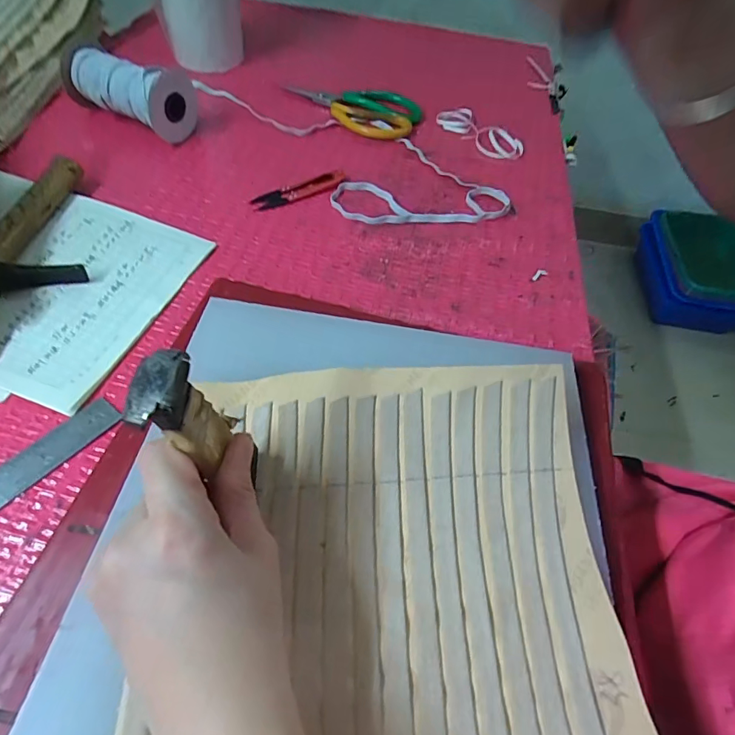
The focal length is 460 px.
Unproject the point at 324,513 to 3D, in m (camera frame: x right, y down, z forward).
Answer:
(-0.022, 0.076, 0.237)

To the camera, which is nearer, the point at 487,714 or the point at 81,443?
the point at 487,714

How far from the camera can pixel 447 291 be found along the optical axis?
0.396 m

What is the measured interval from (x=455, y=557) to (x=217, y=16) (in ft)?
2.333

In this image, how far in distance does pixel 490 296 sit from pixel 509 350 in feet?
0.306

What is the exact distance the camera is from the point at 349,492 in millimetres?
244

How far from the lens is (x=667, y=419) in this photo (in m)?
1.284

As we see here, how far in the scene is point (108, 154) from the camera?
484mm

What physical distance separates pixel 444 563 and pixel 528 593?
0.043 meters

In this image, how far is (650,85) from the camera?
0.197m

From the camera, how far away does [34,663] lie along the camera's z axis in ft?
0.693

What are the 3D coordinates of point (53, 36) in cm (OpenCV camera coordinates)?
(-37.4, -39.4, 54.2)

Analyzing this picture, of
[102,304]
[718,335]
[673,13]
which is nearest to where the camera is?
[673,13]

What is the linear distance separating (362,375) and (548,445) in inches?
4.42

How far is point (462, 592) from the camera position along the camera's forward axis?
0.223 meters

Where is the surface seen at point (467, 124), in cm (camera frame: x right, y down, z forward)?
(11.9, -28.7, 53.8)

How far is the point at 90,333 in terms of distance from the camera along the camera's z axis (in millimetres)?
342

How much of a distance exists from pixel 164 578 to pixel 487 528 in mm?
160

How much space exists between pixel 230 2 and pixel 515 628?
29.32 inches

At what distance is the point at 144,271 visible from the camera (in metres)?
0.380

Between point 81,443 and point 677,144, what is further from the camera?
point 81,443

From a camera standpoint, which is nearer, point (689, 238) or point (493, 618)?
point (493, 618)

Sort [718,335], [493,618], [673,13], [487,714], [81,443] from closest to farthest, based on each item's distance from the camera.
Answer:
[673,13] < [487,714] < [493,618] < [81,443] < [718,335]
